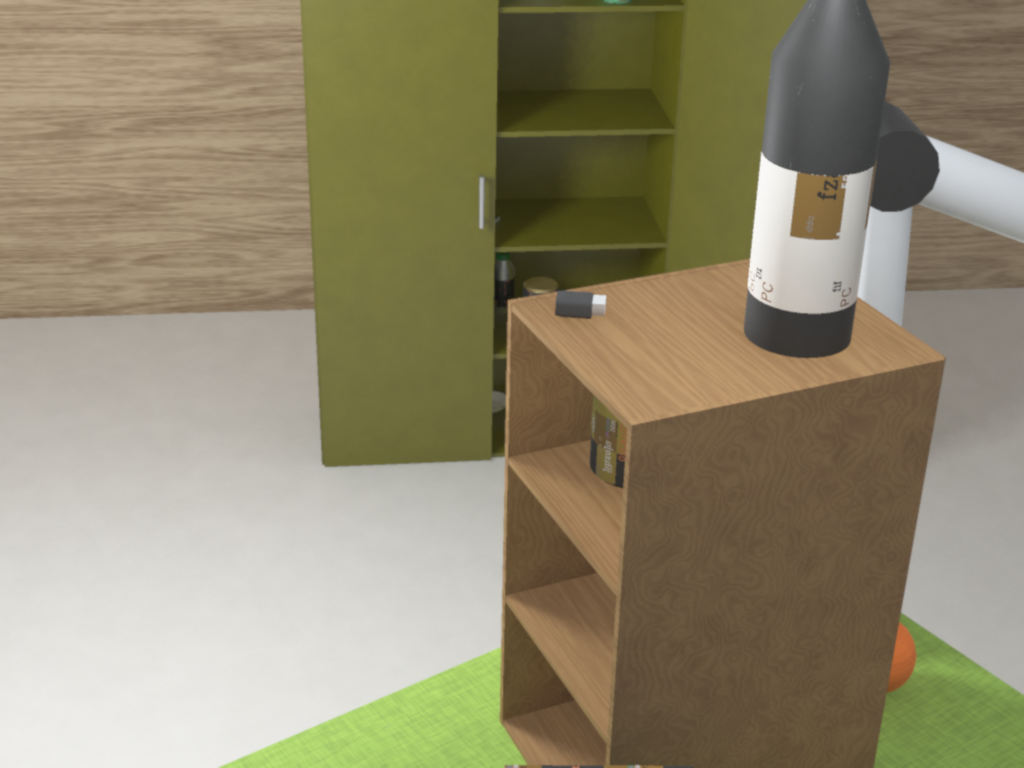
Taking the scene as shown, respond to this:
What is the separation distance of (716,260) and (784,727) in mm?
1743

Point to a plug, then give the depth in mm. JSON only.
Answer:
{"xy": [579, 304], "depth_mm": 1270}

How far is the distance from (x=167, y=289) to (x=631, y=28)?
1400 mm

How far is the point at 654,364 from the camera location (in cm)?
120.9

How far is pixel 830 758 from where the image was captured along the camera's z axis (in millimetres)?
1401

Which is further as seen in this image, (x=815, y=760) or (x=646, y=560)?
(x=815, y=760)

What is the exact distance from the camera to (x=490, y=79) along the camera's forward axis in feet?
9.387

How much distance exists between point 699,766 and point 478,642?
4.651 feet

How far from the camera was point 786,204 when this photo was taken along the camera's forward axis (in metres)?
1.171

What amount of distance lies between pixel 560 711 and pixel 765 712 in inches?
10.59

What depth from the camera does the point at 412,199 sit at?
295.9cm

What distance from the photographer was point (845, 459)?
1.231 m

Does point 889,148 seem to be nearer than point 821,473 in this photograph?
No

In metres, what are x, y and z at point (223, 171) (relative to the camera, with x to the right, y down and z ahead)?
(-0.697, -0.514, 3.694)

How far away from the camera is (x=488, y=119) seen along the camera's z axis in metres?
2.898

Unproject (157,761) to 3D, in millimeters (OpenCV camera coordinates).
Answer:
(-567, 604, 2443)

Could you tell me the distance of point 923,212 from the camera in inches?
155.78

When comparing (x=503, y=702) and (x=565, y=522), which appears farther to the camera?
(x=503, y=702)
